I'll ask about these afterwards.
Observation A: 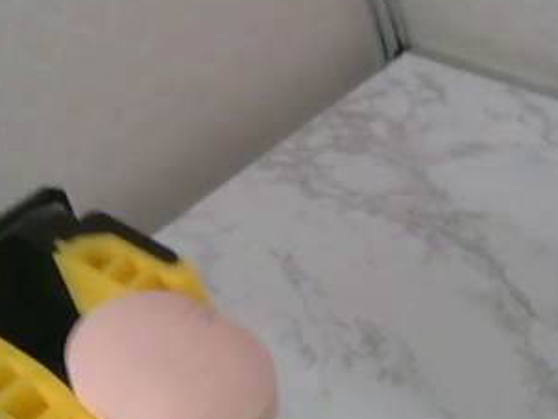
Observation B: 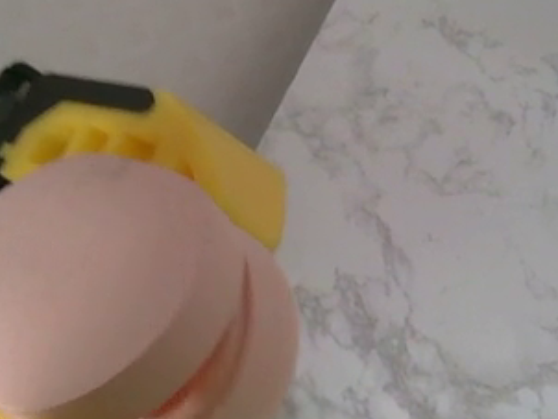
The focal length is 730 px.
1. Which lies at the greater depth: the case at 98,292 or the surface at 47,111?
the surface at 47,111
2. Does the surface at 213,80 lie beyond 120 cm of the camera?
no
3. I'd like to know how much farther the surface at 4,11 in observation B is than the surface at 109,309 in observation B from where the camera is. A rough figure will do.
56 cm
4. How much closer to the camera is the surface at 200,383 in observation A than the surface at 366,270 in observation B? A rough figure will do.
41 cm
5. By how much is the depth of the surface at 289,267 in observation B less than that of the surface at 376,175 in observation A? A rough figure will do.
11 cm
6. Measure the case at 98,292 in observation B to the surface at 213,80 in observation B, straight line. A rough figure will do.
71 cm
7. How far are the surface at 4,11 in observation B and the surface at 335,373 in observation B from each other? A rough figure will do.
43 cm
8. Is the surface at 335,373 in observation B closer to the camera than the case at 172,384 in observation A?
no
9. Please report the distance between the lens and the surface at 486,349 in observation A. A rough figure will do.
57 cm
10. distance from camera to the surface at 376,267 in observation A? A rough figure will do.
68 cm
